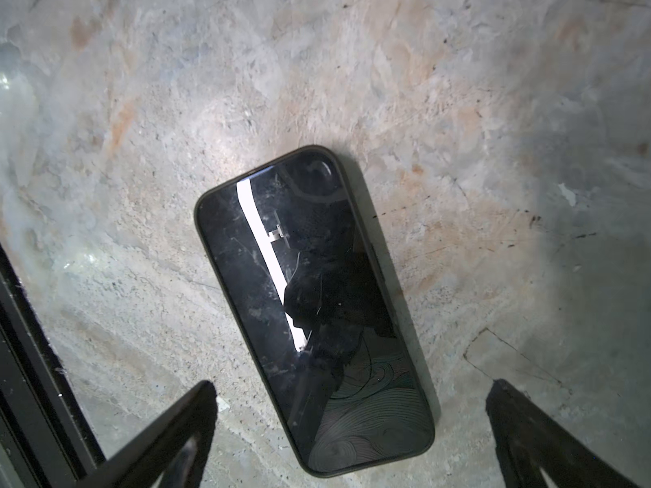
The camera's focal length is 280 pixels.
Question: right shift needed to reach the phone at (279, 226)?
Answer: No.

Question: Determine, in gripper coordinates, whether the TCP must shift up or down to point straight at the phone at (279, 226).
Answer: Up.

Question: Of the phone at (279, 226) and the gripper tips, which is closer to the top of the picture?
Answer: The phone at (279, 226).

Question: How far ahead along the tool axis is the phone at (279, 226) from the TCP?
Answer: 2.1 in.

